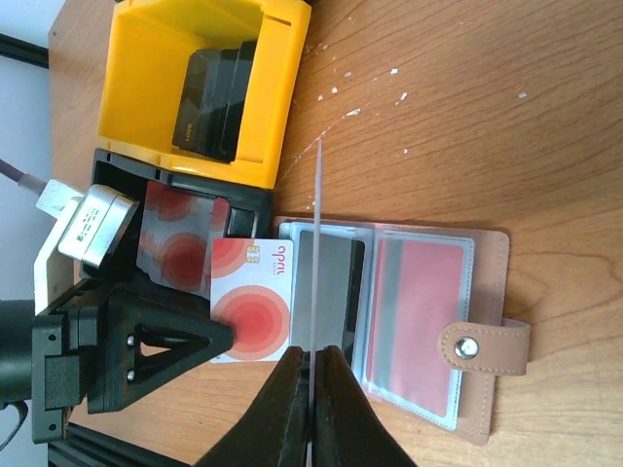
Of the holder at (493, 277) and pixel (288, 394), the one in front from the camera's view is pixel (288, 394).
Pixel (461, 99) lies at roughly 8 in from the camera.
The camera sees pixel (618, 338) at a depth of 6 in.
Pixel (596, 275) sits 6 in from the camera.
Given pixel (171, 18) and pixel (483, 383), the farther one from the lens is pixel (171, 18).
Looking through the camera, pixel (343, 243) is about 9 in away.
